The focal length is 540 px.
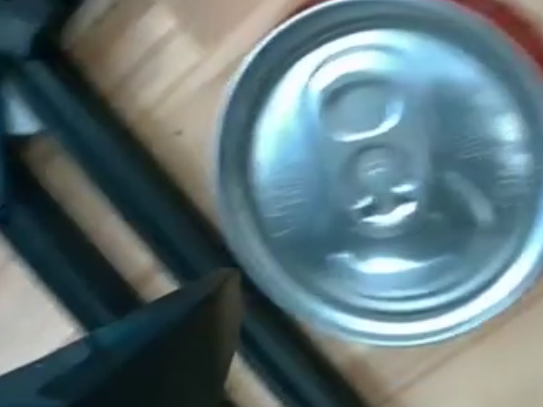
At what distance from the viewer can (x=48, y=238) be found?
0.245 meters

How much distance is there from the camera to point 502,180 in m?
0.170

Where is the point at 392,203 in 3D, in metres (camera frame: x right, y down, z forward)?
(0.043, 0.000, 0.186)

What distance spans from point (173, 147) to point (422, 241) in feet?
0.351

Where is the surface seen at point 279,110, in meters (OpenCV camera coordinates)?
(0.004, -0.033, 0.195)

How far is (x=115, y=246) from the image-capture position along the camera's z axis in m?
0.248

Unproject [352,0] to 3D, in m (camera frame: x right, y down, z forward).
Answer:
(0.027, -0.067, 0.175)

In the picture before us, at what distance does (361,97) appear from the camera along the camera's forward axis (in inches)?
7.12

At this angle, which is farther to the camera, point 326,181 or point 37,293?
point 37,293

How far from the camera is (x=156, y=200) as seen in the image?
0.221 meters

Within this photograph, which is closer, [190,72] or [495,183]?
[495,183]

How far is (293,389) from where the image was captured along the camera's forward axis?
0.219 m

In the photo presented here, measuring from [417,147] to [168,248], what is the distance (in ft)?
0.345

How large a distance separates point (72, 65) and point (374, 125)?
12.6 centimetres

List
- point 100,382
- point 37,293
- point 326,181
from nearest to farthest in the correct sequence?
1. point 100,382
2. point 326,181
3. point 37,293

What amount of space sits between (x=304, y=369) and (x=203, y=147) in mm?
98

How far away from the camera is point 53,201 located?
251 mm

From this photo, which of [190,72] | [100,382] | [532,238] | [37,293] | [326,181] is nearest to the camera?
[100,382]

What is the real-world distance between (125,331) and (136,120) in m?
0.161

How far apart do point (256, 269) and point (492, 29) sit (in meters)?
0.122

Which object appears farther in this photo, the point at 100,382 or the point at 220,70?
the point at 220,70

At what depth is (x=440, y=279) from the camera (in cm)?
18.6

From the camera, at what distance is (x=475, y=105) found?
0.167 metres
